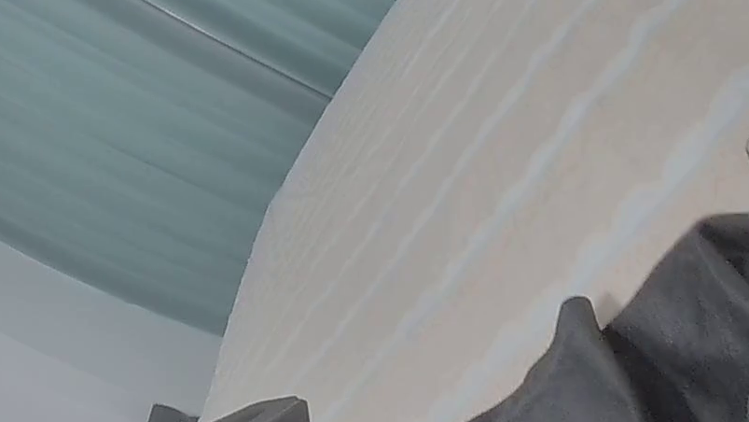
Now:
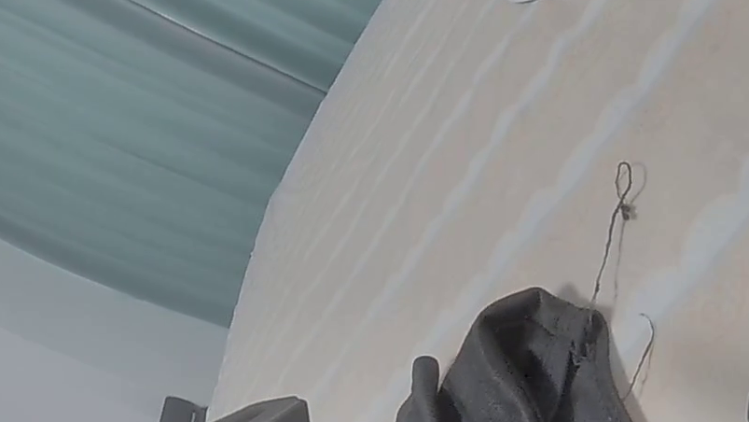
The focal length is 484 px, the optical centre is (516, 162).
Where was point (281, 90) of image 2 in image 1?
[285, 94]
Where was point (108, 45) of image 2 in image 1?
[110, 40]
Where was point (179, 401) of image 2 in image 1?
[167, 409]
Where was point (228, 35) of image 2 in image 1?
[233, 35]
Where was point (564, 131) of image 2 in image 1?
[665, 116]
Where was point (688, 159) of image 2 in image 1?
out of view
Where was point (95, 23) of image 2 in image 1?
[97, 17]
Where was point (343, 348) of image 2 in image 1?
[367, 367]
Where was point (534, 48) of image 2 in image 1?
[608, 30]
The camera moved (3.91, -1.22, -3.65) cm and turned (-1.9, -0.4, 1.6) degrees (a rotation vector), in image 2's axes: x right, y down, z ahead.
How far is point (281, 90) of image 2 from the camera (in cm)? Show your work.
Match in image 1: (285, 94)
Lens distortion: too large to triangulate
Estimated depth: about 166.1 cm
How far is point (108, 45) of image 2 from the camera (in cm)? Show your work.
Match in image 1: (110, 40)
Lens distortion: too large to triangulate
Estimated depth: about 140.5 cm
